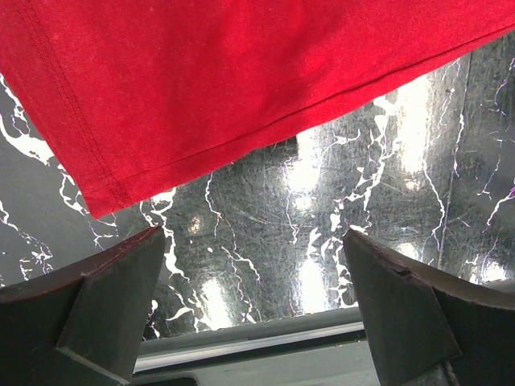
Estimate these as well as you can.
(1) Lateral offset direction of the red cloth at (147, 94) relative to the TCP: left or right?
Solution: left
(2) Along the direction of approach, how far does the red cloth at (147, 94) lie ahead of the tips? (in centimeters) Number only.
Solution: 7.6
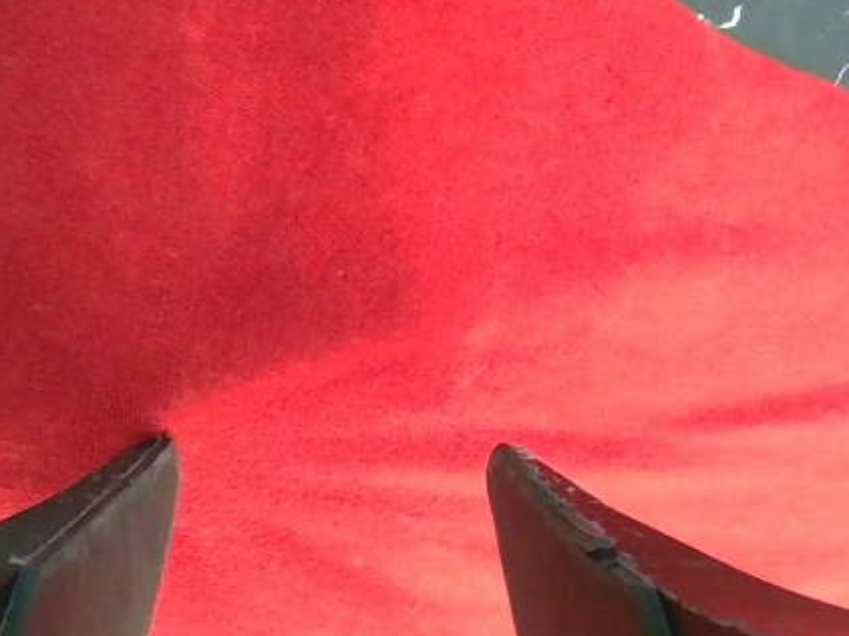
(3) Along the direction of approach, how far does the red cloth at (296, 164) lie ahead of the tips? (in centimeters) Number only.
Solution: 2.7
